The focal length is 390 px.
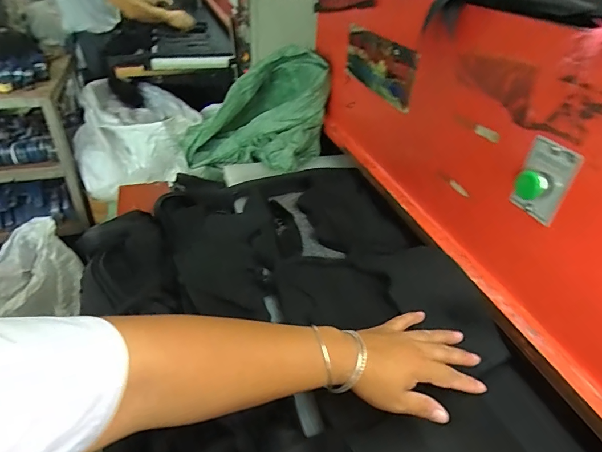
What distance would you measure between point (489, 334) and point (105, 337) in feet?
1.570

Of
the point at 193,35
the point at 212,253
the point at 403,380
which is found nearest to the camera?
the point at 403,380

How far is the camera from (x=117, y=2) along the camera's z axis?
5.228 ft

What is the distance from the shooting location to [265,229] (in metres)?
0.753

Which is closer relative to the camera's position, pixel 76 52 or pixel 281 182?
pixel 281 182

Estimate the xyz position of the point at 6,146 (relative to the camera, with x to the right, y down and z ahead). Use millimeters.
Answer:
(-1047, -283, 1403)

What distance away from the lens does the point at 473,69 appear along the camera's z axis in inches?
21.47

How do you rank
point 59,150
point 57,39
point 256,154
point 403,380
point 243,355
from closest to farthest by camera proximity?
point 243,355
point 403,380
point 256,154
point 59,150
point 57,39

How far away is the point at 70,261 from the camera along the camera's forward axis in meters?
1.422

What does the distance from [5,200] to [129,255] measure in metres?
1.384

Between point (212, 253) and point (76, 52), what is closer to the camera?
point (212, 253)

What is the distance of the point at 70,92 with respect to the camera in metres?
2.293

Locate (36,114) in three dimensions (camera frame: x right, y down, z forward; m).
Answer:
(-1.119, -0.472, 1.671)

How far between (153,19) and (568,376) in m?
2.016

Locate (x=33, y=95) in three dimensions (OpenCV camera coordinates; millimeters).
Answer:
(-837, -408, 1236)

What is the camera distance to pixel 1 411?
21.0 centimetres

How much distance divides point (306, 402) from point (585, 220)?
0.384 m

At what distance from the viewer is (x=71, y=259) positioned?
143.4 cm

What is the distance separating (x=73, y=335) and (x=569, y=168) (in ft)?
1.616

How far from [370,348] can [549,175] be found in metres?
0.288

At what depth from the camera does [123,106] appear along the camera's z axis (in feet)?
5.772

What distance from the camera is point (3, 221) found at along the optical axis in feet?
5.127
